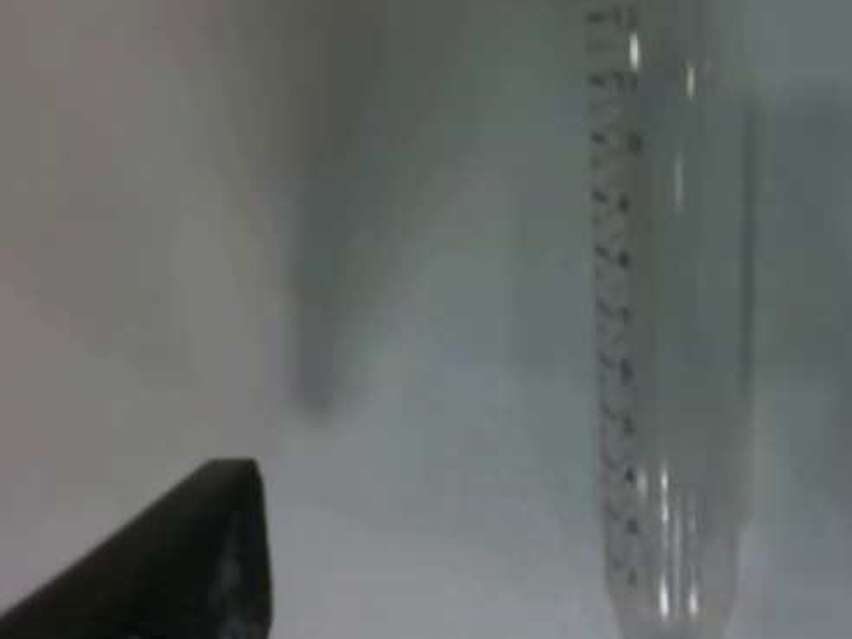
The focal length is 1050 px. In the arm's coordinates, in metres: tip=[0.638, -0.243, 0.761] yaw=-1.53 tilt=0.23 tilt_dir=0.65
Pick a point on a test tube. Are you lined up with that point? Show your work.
Test tube: pixel (664, 281)
Spot straight below the gripper: (586, 484)
Offset right in the picture ~ 0.009 m
Offset up in the picture ~ 0.027 m
Picture right, in the arm's axes = (cos(yaw), sin(yaw)) = (cos(-1.53), sin(-1.53)) = (0.041, -0.999)
Picture up, in the arm's axes = (-sin(yaw), cos(yaw)) = (0.999, 0.041)
Move = offset right * picture right + offset up * picture up = 0.009 * (0.041, -0.999) + 0.027 * (0.999, 0.041) = (0.027, -0.008) m
New position = tip + move = (0.638, -0.243) + (0.027, -0.008) = (0.665, -0.251) m
Length of the move = sqrt(0.027**2 + (-0.008)**2) = 0.028 m
Lined up (within 0.02 m)? 0.028 >= 0.02, so no
